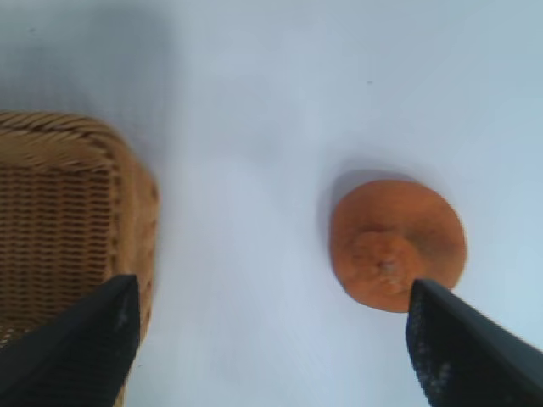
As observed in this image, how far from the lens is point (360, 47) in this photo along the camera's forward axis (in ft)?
0.978

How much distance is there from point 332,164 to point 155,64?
148 mm

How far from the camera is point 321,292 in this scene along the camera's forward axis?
30.7cm

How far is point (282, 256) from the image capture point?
310 mm

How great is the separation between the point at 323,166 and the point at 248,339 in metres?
0.136

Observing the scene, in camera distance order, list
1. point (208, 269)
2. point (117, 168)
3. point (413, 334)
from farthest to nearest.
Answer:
point (208, 269) > point (117, 168) > point (413, 334)

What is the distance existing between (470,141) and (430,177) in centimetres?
3.4

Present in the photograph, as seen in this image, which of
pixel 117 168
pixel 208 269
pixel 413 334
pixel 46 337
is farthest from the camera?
pixel 208 269

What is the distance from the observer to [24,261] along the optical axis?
0.331 meters

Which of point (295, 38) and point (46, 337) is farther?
point (295, 38)

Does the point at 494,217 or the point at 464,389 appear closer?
the point at 464,389

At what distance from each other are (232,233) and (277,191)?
46 mm

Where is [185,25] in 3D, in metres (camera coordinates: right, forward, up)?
(-0.064, 0.316, 0.122)

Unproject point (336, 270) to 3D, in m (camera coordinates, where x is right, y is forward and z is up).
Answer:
(0.040, 0.282, -0.050)

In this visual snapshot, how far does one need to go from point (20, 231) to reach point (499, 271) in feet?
1.124

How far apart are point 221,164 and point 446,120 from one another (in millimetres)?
157

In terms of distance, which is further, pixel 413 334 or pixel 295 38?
pixel 295 38

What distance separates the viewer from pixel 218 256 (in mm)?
317

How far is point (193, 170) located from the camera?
0.318 meters

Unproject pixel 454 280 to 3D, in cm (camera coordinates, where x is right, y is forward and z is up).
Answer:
(11.5, 28.0, -5.5)

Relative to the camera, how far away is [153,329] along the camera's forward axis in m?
0.326

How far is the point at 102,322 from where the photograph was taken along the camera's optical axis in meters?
0.097

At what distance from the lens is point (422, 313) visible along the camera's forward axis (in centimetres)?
11.2
